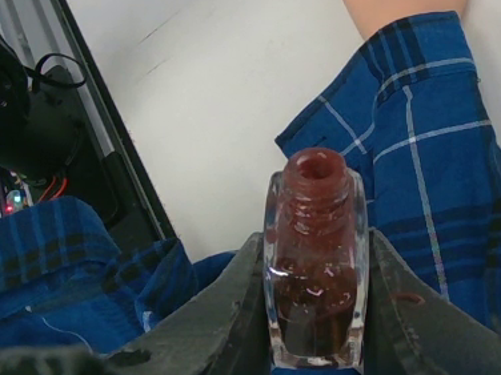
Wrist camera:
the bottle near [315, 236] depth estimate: 11.1 cm
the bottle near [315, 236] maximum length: 4.6 cm
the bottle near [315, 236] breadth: 2.1 cm
